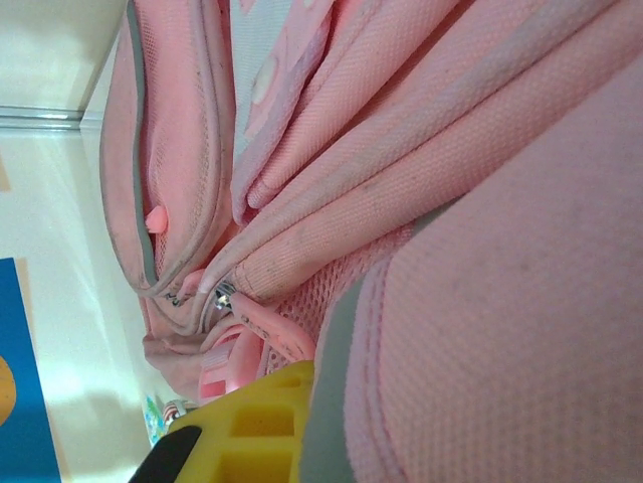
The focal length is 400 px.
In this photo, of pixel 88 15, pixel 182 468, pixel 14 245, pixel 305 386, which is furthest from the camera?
pixel 14 245

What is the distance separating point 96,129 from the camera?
24.21 inches

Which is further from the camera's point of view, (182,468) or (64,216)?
(64,216)

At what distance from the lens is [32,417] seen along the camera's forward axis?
2.039ft

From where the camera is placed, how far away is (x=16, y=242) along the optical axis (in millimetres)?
650

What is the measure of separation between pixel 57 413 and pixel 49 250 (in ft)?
0.89

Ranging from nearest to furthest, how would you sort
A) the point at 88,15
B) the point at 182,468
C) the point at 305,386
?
the point at 182,468 < the point at 305,386 < the point at 88,15

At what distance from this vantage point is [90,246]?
71.4cm

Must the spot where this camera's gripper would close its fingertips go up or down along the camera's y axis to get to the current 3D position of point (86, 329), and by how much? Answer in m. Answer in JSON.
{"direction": "down", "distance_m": 0.121}

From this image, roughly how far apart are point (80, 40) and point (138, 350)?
0.47 m

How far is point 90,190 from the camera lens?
0.73 metres

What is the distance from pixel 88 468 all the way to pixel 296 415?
2.565ft

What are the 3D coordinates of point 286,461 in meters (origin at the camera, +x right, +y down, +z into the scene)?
(-0.005, 0.032, 0.058)

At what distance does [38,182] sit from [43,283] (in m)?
0.18

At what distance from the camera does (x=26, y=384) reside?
2.045 ft

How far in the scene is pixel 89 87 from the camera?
0.63 metres

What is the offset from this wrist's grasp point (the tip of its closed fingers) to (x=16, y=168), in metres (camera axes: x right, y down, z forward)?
(-0.519, -0.158, 0.574)

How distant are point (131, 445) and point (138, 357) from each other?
17.7 centimetres

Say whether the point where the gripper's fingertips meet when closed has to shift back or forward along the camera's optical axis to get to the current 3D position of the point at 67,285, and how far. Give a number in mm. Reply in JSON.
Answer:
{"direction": "forward", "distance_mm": 590}

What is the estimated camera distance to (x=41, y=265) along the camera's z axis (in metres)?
0.67

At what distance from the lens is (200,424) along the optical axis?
0.211ft

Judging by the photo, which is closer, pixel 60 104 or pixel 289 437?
pixel 289 437

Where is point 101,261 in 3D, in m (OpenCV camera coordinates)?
(-0.398, 0.036, 0.717)

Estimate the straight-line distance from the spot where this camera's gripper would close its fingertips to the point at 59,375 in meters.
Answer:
0.73

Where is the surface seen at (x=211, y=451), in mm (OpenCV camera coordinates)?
(-16, 31, 58)

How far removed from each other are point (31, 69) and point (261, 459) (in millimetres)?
719

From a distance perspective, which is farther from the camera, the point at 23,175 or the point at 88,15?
the point at 23,175
